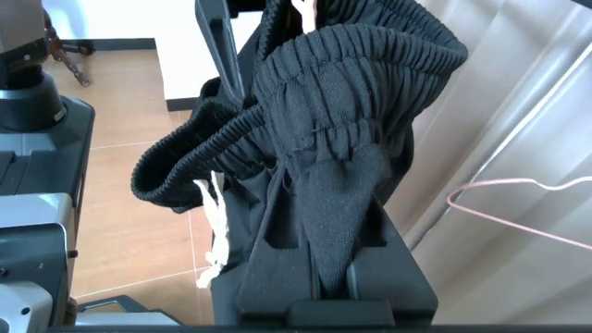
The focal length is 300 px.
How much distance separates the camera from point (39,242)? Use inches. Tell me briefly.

Roughly 14.8 inches from the viewpoint.

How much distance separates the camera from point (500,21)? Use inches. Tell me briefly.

Roughly 24.1 inches from the viewpoint.

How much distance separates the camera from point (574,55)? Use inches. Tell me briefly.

Roughly 20.4 inches from the viewpoint.

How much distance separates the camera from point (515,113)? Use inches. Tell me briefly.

Roughly 25.2 inches from the viewpoint.

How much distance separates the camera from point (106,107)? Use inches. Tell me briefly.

Roughly 68.3 inches from the viewpoint.

